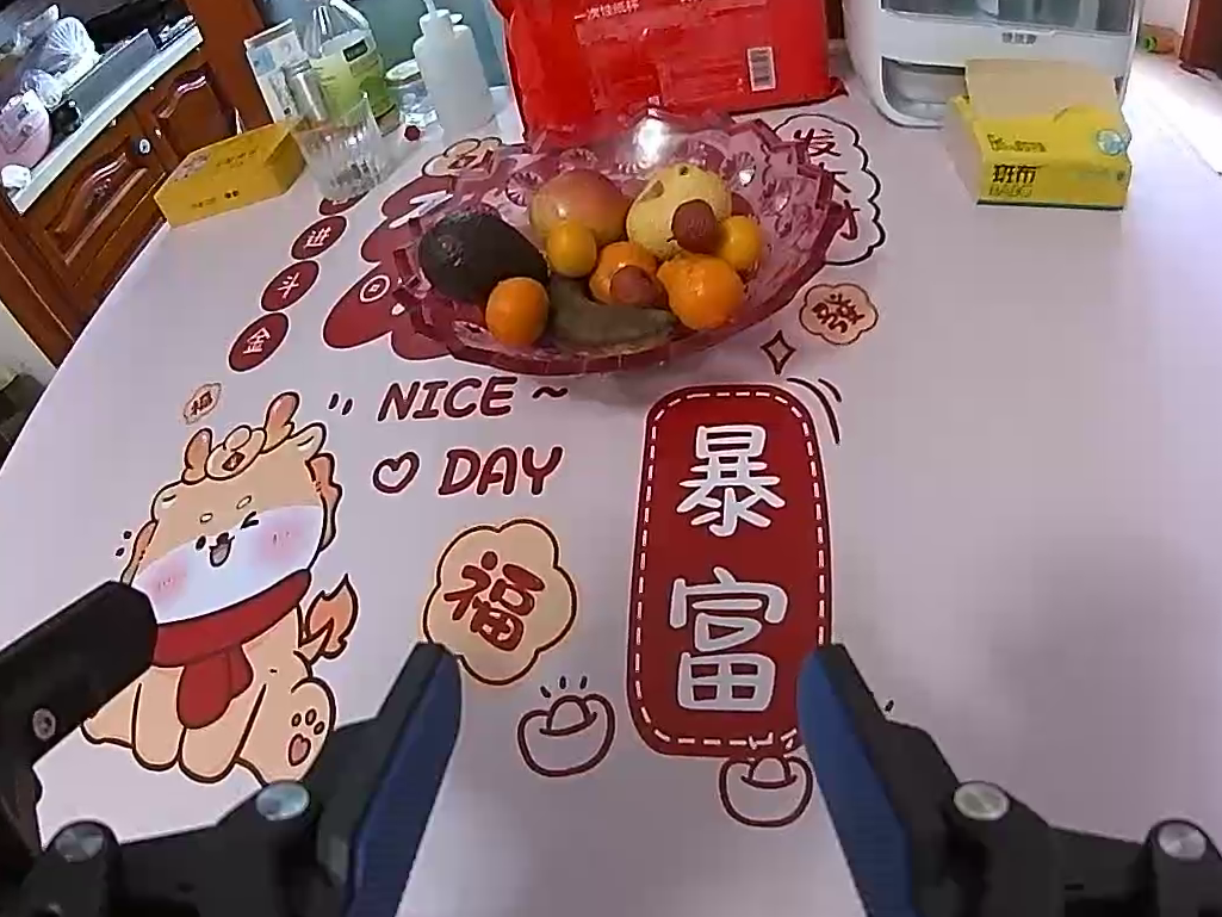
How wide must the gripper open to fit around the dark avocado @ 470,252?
About 2.5 inches

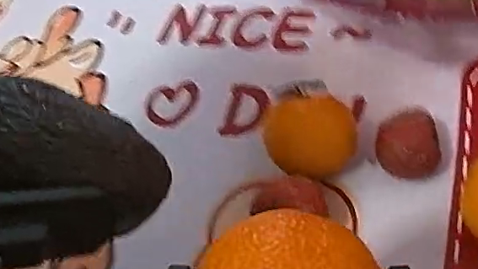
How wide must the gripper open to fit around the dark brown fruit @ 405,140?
About 1.1 inches

